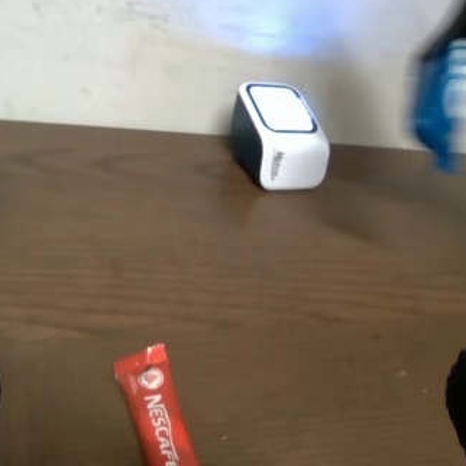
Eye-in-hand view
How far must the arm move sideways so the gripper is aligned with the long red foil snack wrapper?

Left: 48 mm.

